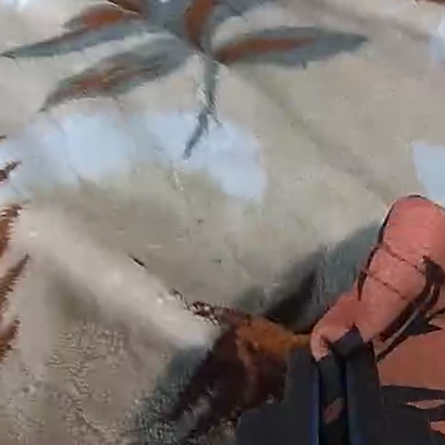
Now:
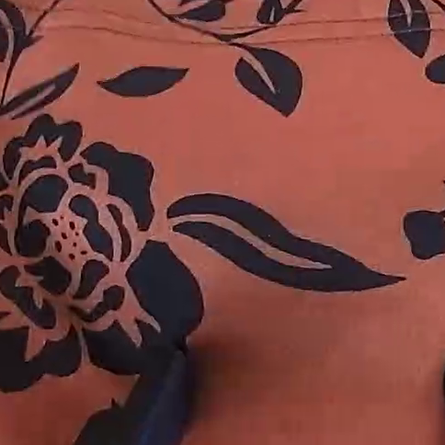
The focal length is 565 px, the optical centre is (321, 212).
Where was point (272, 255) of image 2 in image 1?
out of view
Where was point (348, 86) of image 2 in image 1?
out of view
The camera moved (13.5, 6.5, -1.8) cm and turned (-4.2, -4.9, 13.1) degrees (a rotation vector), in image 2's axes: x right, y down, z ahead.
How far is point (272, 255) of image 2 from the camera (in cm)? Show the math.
Match in image 1: out of view, so can't triangulate
Depth ≈ 12.2 cm
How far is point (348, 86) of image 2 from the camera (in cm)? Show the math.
Match in image 1: out of view, so can't triangulate
Depth ≈ 14.8 cm
